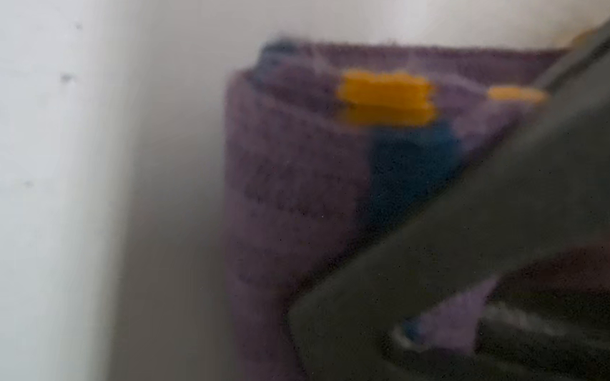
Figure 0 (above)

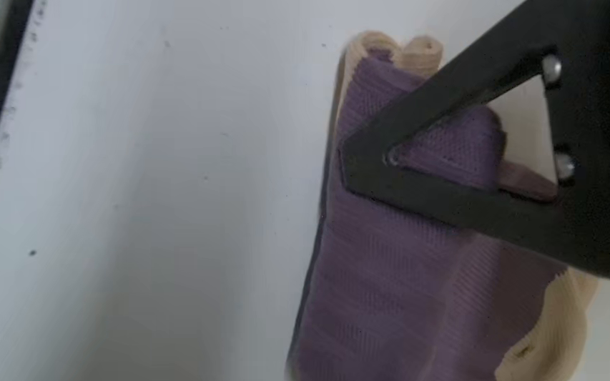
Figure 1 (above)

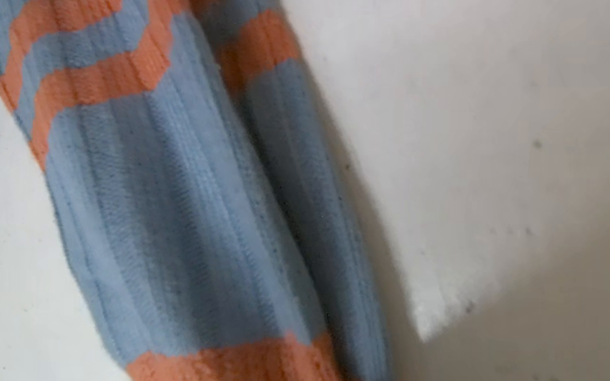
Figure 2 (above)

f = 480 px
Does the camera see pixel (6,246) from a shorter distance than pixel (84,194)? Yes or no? no
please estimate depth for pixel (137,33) approximately 108mm
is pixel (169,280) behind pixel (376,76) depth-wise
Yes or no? yes
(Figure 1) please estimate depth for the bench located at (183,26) approximately 135mm
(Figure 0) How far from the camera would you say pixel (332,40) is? approximately 84mm
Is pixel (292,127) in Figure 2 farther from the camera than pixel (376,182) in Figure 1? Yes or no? no
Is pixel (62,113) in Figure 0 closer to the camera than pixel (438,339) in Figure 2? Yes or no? yes
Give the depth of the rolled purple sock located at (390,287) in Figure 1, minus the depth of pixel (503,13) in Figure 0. 40mm
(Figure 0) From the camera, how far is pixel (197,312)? approximately 83mm
